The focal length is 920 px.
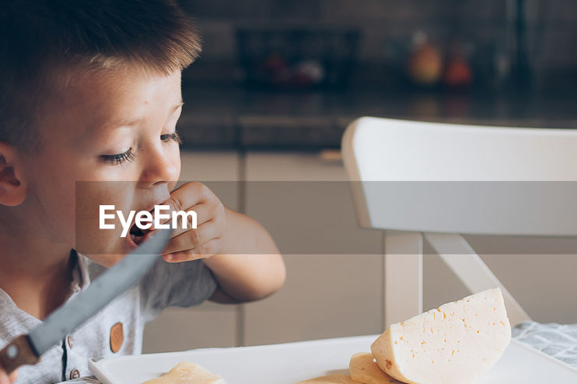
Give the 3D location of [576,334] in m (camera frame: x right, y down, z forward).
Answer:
(0.23, 0.11, 0.76)

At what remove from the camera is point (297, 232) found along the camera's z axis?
1.41 m

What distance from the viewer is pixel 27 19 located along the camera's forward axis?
762 millimetres

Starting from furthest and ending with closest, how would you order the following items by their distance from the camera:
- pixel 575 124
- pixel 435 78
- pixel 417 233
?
1. pixel 435 78
2. pixel 575 124
3. pixel 417 233

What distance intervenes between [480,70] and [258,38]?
478 millimetres

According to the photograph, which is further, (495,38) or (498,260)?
(495,38)

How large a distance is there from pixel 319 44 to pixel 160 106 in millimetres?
1059

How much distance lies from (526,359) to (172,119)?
343 mm

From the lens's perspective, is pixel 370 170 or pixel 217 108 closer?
pixel 370 170

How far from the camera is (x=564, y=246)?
1416 millimetres

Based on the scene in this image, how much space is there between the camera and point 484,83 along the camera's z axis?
1.93 metres

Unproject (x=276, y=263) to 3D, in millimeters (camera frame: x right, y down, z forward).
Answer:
(-14, 81, 1037)

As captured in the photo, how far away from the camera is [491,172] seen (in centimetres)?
99

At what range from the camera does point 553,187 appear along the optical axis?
39.4 inches

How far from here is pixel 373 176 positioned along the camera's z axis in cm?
95

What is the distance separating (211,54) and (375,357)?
4.49 ft

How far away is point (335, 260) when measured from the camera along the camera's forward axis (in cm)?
142

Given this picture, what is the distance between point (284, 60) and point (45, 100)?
3.46 feet

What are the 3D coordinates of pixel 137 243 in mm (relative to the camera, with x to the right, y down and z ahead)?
(-134, 46, 809)

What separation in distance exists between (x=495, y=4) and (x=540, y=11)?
0.10 m

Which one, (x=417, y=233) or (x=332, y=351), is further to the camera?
(x=417, y=233)

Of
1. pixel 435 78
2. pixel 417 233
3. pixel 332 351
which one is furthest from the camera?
pixel 435 78

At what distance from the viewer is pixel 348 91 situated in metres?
1.78
